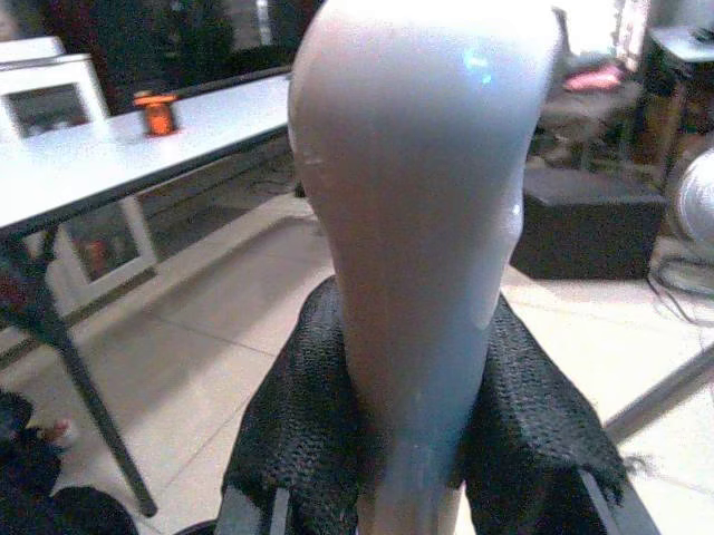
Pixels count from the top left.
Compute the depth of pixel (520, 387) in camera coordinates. approx. 63 mm
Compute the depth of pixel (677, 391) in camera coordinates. approx. 305 mm
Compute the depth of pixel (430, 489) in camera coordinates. approx. 71 mm
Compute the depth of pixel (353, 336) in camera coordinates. approx. 61 mm
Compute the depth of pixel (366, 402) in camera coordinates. approx. 63 mm
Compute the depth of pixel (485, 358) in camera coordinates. approx. 69 mm
